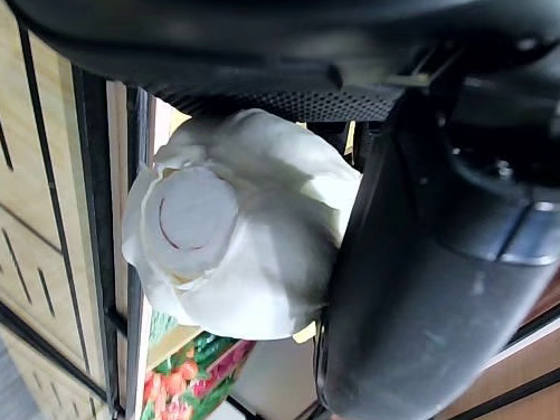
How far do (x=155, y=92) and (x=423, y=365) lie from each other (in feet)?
0.242

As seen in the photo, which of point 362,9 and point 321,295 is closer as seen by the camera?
point 362,9

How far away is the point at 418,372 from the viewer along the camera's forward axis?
6.2 centimetres

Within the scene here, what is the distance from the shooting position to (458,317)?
0.052m

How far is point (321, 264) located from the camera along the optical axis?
0.069 metres

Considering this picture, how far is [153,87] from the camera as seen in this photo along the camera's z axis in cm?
6.6

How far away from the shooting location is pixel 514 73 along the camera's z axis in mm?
42

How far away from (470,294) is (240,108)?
6.4 cm

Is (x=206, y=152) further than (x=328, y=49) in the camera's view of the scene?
Yes

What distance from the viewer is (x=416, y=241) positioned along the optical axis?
0.160 feet

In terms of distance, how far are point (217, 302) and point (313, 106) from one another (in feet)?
0.160

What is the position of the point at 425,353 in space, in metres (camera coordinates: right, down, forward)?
(0.026, 0.026, 0.059)

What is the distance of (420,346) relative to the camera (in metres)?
0.059

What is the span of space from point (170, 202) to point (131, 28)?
3.4cm

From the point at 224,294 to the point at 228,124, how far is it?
3.8 centimetres

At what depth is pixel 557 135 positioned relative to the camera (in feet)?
0.143

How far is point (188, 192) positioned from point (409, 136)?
4.5cm

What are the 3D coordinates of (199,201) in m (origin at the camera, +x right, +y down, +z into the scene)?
(-0.016, -0.002, 0.070)

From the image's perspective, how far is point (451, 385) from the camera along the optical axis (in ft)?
0.206

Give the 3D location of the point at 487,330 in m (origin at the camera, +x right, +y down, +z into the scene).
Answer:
(0.034, 0.020, 0.053)

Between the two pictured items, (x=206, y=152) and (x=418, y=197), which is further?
(x=206, y=152)
